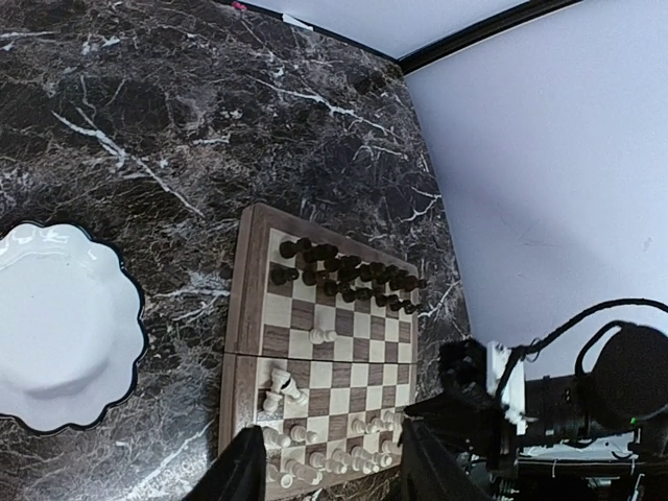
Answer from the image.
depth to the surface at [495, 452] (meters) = 0.22
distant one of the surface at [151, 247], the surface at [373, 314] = surface at [373, 314]
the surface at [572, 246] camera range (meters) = 0.59
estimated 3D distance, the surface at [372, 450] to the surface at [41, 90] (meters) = 0.51
